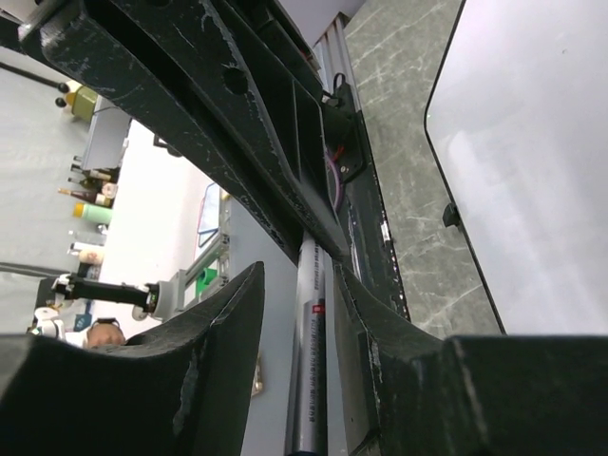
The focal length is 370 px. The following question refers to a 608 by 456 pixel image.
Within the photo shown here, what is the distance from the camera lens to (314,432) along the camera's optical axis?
89mm

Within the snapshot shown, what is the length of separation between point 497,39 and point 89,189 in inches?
108.90

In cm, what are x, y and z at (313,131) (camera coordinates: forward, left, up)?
(17.8, -0.1, 4.5)

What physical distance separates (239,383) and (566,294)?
0.234 meters

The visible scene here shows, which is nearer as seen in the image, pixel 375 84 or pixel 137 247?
pixel 375 84

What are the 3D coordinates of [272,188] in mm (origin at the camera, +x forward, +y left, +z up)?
(144, 15, 14)

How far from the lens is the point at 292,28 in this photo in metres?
0.155

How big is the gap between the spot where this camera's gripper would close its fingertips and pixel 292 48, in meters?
0.093

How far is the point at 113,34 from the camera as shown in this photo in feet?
0.356

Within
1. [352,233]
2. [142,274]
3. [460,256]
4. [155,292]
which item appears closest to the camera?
[460,256]

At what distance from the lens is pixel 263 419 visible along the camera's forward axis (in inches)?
25.26

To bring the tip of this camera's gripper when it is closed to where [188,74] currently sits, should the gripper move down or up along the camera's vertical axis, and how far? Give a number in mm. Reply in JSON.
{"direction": "up", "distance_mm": 67}

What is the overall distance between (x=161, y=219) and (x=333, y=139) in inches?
80.65

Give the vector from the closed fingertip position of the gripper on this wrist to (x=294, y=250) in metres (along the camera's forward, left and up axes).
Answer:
(0.005, 0.002, 0.009)

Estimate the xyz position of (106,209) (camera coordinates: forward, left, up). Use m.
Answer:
(2.463, 1.358, 0.111)

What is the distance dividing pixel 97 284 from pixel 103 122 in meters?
0.423

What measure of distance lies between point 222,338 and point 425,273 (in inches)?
15.30

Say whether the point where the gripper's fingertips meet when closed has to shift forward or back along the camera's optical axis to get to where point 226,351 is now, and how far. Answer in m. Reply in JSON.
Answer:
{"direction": "back", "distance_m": 0.058}

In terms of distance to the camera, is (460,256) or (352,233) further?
(352,233)

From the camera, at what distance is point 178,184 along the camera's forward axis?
99.50 inches

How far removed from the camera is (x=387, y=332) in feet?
0.272

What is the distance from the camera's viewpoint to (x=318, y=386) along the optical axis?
100 mm

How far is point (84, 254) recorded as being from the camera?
7.194 ft

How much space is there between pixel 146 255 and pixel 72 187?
751 millimetres

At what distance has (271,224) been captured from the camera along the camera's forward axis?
0.149 metres

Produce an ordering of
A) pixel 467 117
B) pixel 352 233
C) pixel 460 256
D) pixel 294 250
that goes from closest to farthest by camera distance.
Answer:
pixel 294 250 → pixel 467 117 → pixel 460 256 → pixel 352 233

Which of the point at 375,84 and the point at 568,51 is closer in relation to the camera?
the point at 568,51
